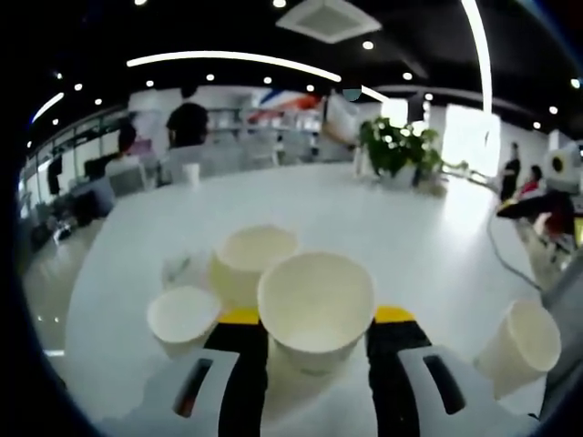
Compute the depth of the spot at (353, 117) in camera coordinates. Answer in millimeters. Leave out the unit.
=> 1462
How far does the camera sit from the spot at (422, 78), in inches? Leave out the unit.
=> 116.4
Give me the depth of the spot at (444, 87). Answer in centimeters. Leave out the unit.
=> 278.7
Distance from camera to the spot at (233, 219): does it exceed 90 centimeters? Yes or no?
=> No.
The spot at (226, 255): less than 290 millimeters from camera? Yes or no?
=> Yes.
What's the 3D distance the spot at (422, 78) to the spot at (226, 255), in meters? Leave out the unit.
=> 5.118
